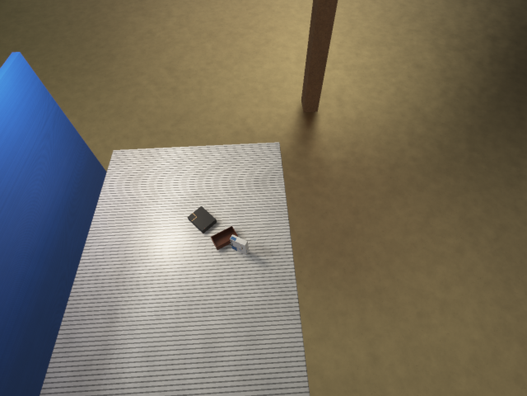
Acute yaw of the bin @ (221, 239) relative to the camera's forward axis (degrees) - 60 deg
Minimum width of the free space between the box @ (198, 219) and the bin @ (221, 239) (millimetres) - 34 millimeters
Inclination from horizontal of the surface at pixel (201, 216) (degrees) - 0 deg
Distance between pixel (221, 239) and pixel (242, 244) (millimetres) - 107 millimeters
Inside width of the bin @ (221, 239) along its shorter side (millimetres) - 36 millimeters
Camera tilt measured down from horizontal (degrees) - 57 deg
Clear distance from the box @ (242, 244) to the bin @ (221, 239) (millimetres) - 9 millimeters
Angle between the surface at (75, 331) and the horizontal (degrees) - 0 deg
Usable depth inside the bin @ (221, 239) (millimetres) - 20 millimeters
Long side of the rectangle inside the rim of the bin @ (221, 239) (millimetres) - 69 millimeters
